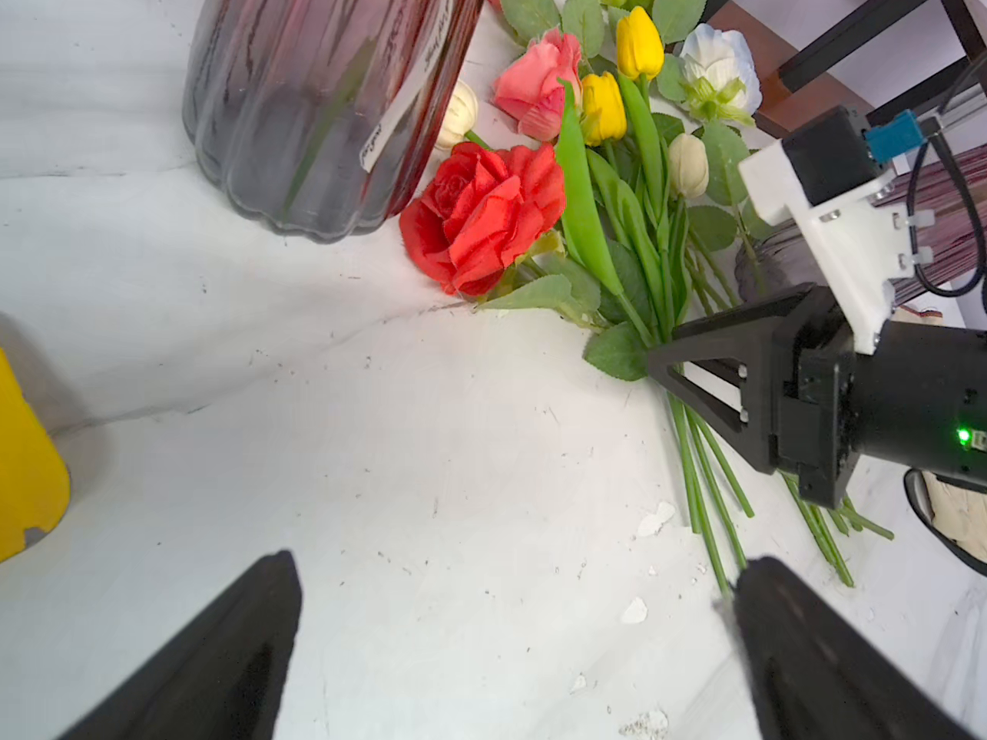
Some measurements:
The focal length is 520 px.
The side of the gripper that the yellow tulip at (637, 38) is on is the right.
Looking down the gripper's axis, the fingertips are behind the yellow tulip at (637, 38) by 0.36 meters.
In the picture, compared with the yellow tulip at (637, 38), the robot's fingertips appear lower.
